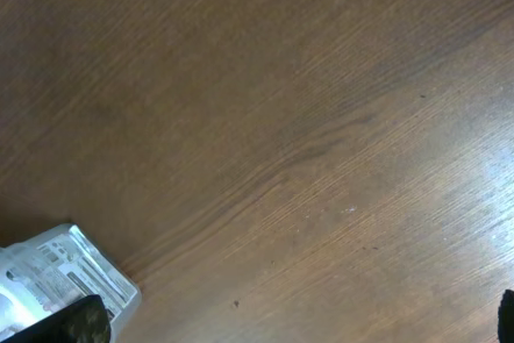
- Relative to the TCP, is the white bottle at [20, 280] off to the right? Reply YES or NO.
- NO
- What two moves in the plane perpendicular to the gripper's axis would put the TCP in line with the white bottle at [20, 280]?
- 21.3 cm left, then 12.4 cm down
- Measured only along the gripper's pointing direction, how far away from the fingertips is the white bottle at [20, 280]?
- 16.0 cm
